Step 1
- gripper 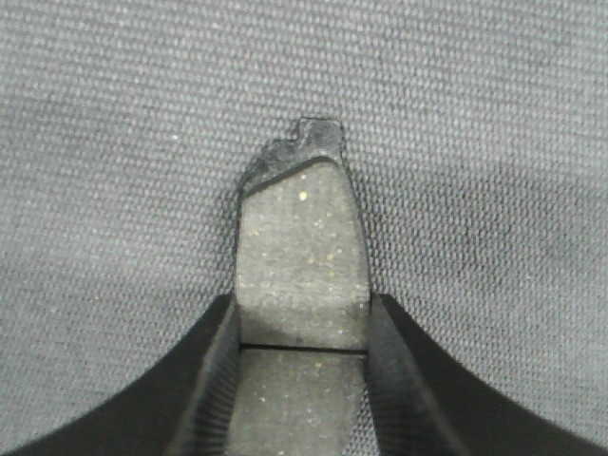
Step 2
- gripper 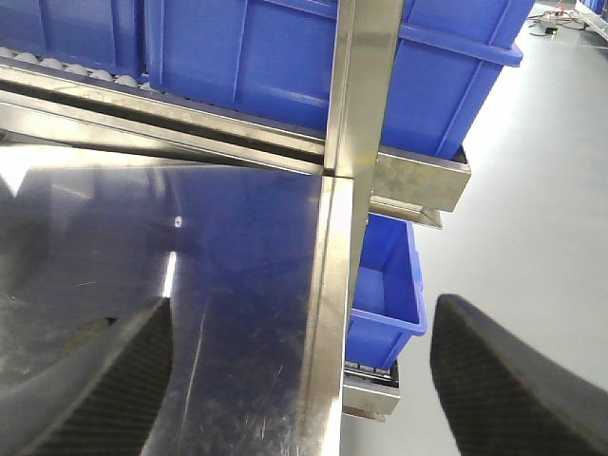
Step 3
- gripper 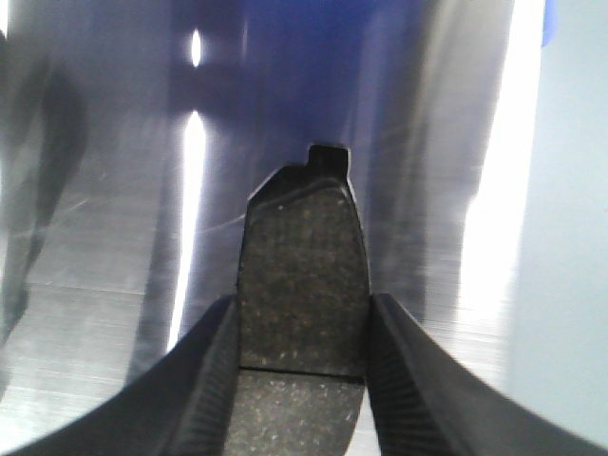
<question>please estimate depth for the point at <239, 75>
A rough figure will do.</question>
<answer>Approx. 31 cm</answer>
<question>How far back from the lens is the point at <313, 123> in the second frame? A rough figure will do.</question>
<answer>Approx. 66 cm</answer>
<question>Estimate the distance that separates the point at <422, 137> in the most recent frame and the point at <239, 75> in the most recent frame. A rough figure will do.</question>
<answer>Approx. 13 cm</answer>
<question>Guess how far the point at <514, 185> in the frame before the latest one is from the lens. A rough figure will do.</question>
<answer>Approx. 198 cm</answer>
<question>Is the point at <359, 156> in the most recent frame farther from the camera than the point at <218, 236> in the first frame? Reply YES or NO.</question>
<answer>YES</answer>
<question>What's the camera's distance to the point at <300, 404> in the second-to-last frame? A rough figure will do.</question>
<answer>Approx. 35 cm</answer>
